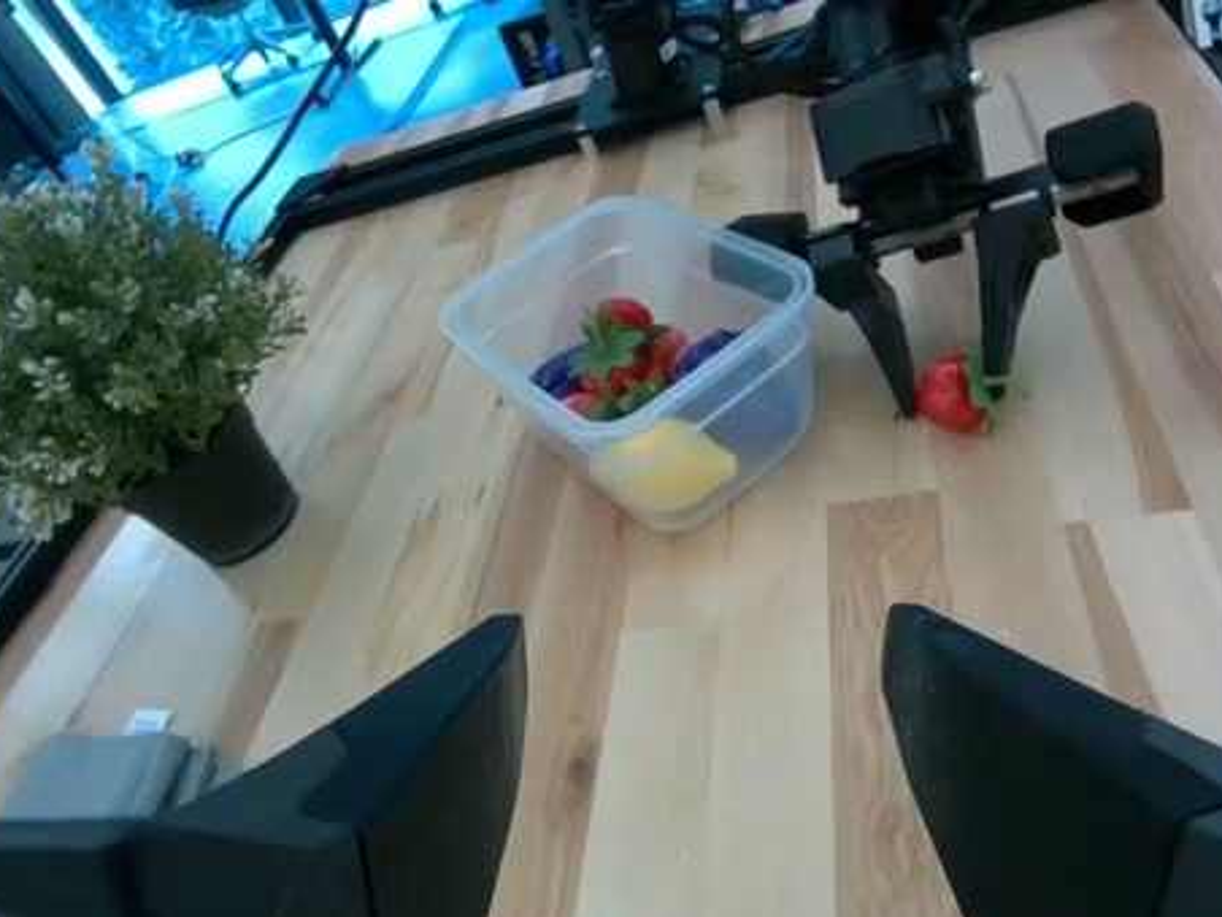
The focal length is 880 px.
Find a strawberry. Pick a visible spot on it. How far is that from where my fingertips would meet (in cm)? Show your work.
Where the fingertips would meet: pixel (701, 650), depth ≈ 11.0 cm
Strawberry: pixel (955, 404), depth ≈ 37.4 cm
Forward = object depth - fingertip depth = 37.4 - 11.0 = 26.4 cm
Right of the fingertips ≈ 13.3 cm
Down from the fingertips ≈ -5.8 cm
Total distance = sqrt(forward^2 + right^2 + down^2) = sqrt(26.4^2 + 13.3^2 + (-5.8)^2) = 30.1 cm
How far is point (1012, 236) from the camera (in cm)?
35.4
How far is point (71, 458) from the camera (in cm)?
38.1
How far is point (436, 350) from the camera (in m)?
0.591
